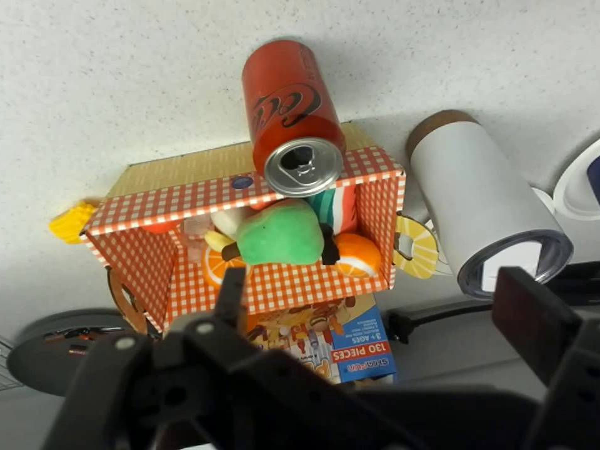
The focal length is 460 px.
Query: What depth would a depth sensor at the camera report for the spot at pixel (x=213, y=177) in centimetres? Tell me briefly.
Result: Depth: 39.0 cm.
Query: Give the depth of the spot at pixel (x=83, y=143) relative to the camera. I need it in centimetres. Tell me briefly.
Result: Roughly 41.2 cm from the viewpoint.
Query: The spot at pixel (x=474, y=324) or the spot at pixel (x=486, y=34), which one's closer? Tell me briefly.
Result: The spot at pixel (x=486, y=34), it seems.
